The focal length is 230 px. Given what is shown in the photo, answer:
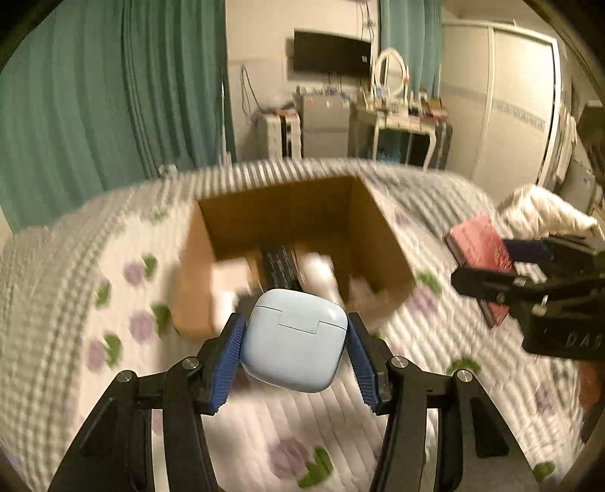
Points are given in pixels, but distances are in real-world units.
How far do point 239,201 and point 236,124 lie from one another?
1917 mm

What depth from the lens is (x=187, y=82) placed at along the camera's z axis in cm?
142.4

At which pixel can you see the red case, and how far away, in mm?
(480, 250), 116 mm

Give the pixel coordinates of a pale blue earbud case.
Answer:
(295,341)

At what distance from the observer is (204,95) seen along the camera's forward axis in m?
1.58

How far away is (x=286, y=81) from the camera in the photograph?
1602mm

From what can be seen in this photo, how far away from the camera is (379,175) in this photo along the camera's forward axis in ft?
1.60

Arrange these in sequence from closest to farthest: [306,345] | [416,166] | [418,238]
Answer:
1. [306,345]
2. [418,238]
3. [416,166]

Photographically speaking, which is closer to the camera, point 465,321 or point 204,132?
point 465,321

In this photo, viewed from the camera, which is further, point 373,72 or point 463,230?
point 373,72

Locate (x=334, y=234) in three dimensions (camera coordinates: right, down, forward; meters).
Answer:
(0.066, -0.040, 0.370)

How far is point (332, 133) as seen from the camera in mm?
1678

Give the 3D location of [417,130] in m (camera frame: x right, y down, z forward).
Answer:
(1.142, -1.184, 1.670)

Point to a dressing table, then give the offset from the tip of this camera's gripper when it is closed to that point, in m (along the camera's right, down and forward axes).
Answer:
(401,125), offset (0.945, -1.200, 1.497)

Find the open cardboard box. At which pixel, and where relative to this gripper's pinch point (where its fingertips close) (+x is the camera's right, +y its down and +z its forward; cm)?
[382, 242], offset (10.3, -5.4, 12.3)

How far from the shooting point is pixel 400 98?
5.753ft

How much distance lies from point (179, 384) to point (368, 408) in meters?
0.22

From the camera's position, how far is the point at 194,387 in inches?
2.53

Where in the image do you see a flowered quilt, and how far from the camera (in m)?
(303, 424), 0.200 m

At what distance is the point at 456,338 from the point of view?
227 millimetres

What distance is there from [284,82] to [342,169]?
1.71 m

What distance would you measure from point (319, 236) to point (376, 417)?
0.27 metres
